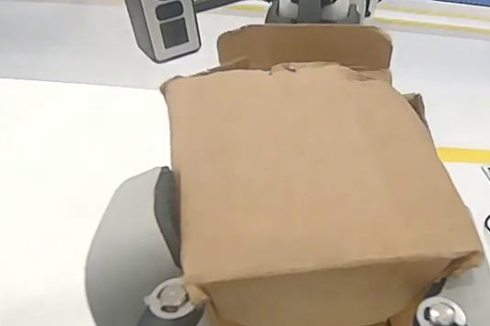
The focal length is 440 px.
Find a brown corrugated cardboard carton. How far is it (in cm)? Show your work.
Position in the image: (323, 212)
Edge pixels: (181, 233), (463, 204)
Apparent span = √((463 − 181)² + (233 − 204)²) = 283 px
Actual span ≈ 6.3 cm
Depth = focal length × actual span ÷ apparent span = 440 × 6.3 ÷ 283 = 9.8 cm
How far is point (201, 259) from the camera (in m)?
0.088
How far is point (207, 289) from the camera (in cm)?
8.7
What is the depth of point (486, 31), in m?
3.004
